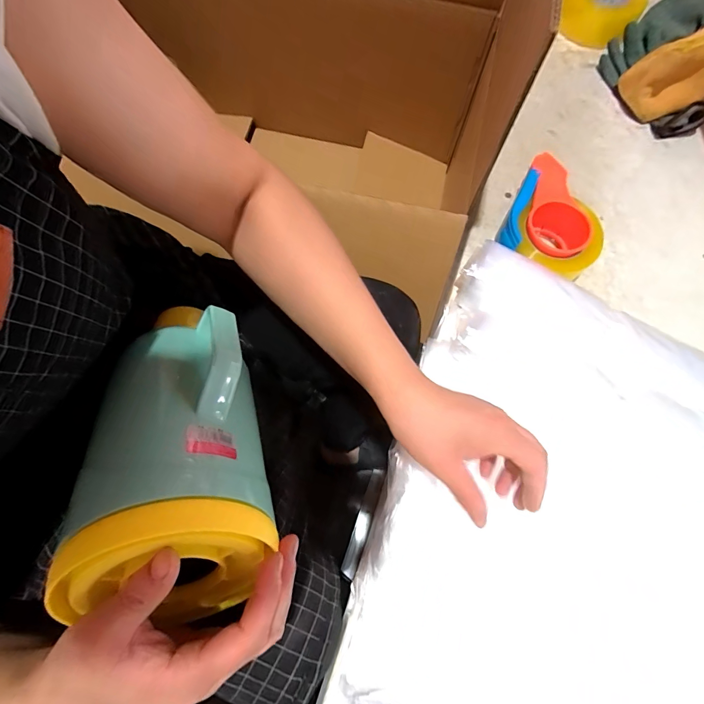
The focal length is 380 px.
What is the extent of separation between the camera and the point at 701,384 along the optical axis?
1.276 ft

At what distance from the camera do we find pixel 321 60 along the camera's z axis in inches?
31.18

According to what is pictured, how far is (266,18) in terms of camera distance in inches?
29.74

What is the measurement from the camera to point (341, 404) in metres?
0.64

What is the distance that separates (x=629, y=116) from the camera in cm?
62.8

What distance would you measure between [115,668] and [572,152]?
0.77m

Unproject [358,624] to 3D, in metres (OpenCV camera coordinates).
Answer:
(0.007, 0.267, 0.354)

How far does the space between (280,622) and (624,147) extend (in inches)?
30.53

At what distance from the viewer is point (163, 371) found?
309 millimetres

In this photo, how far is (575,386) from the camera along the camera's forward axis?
392 millimetres

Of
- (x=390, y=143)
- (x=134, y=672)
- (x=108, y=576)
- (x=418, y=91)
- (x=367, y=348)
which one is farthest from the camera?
(x=390, y=143)

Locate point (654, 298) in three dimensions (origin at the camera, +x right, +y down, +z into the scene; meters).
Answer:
(0.411, -0.071, 0.508)

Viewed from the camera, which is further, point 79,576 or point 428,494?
point 428,494

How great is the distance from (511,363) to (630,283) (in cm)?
25.1

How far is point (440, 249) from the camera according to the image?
1.586ft

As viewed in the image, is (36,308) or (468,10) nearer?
(36,308)

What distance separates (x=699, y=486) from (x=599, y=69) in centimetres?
69.8

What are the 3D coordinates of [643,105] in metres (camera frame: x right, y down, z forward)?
(0.459, -0.385, 0.605)

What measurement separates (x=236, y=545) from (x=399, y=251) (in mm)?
389

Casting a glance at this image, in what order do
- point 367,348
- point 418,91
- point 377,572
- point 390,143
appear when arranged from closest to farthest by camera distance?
point 367,348, point 377,572, point 418,91, point 390,143

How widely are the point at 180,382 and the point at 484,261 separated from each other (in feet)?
1.17

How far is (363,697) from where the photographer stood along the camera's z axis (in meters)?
0.31

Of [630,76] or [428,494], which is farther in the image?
[630,76]
